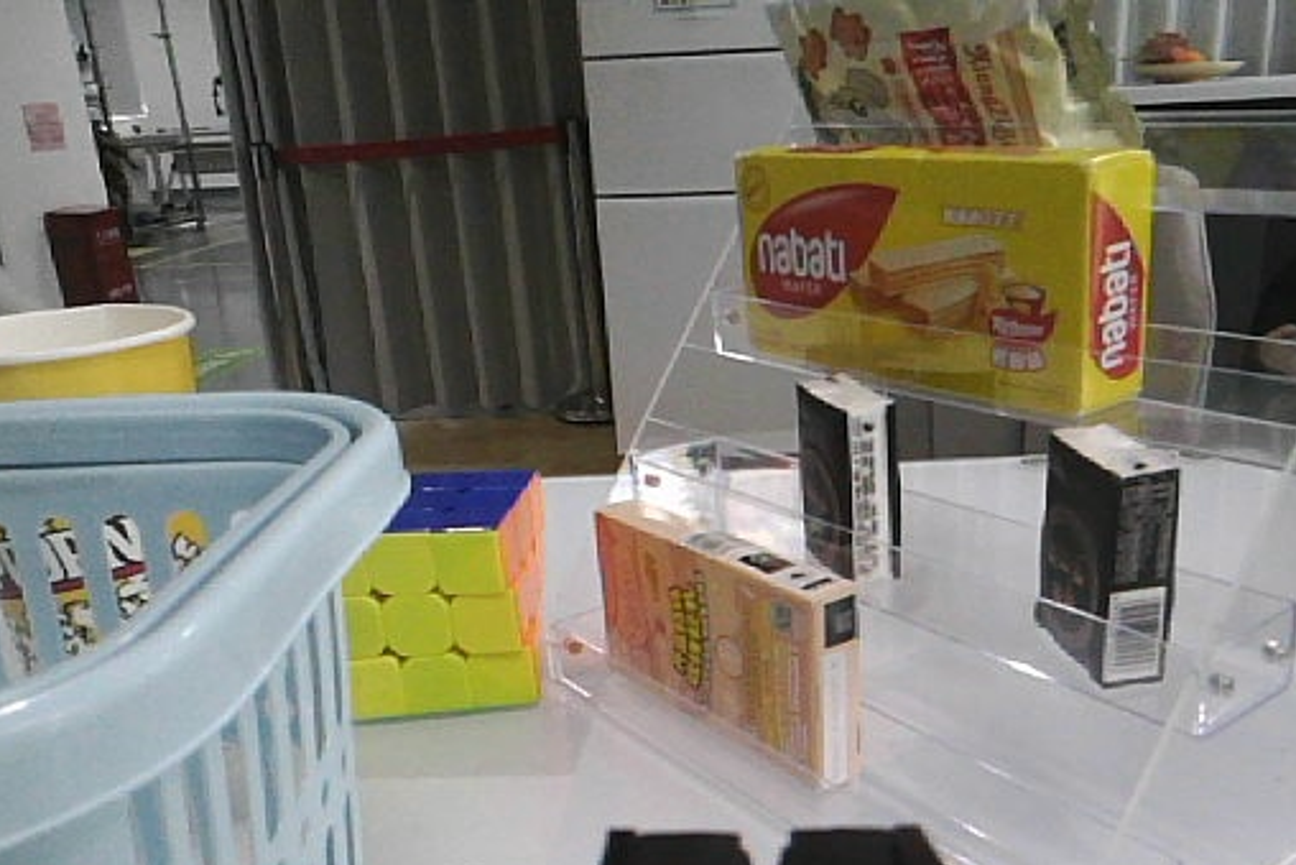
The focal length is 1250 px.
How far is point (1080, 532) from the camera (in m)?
0.410
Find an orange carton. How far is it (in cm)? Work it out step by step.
Pixel: (980, 274)
Edge pixels: (946, 149), (946, 389)
Size in pixels = 389 - 149 = 240 px
Real size ≈ 9.1 cm
Depth = focal length · real size / size in pixels = 1250 · 9.1 / 240 = 47.4 cm
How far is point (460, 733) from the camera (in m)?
0.567
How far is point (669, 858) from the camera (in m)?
0.104
